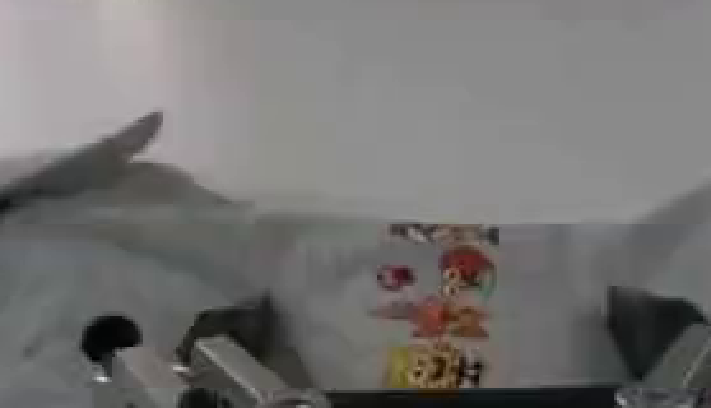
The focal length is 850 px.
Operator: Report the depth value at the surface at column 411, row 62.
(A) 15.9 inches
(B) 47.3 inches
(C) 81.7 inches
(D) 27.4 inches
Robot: (A)
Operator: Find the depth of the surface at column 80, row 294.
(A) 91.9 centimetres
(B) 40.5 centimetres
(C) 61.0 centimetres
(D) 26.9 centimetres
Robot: (D)
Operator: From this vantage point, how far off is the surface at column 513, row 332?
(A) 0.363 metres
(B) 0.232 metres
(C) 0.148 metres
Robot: (B)
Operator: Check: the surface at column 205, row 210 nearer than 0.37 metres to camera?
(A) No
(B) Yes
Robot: (B)
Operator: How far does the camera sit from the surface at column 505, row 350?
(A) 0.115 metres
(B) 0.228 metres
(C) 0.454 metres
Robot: (B)
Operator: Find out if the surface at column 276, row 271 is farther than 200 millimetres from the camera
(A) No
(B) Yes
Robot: (B)
